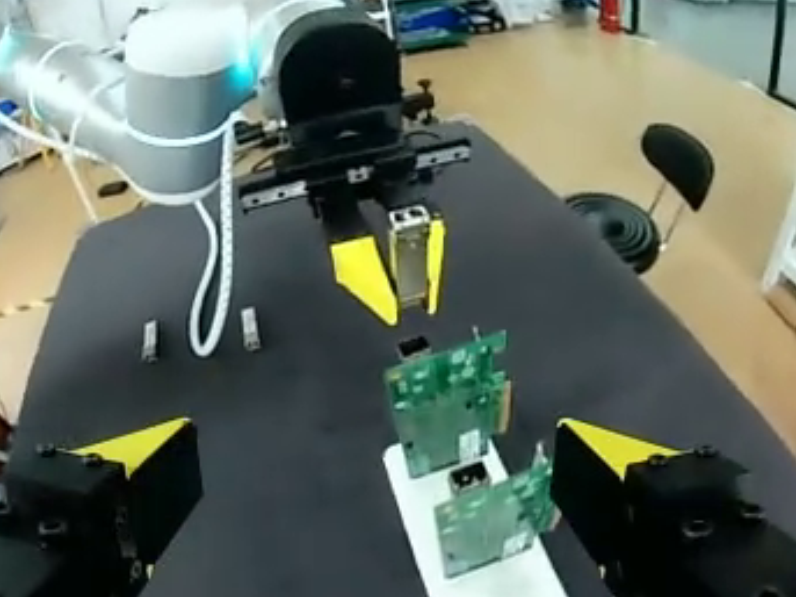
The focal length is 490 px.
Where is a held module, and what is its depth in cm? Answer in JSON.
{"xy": [409, 254], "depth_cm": 20.0}
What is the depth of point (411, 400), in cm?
25.1
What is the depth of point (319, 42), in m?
0.236
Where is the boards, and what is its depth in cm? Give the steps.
Position in the image: (449, 396)
Edges: (392, 423), (509, 384)
Size in pixels = sqrt((509 - 392)**2 + (423 - 384)**2) = 123 px
Physical size ~ 7.0 cm
Depth = focal length * physical size / size in pixels = 490 * 7.0 / 123 = 27.9 cm
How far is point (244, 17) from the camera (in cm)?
37.1
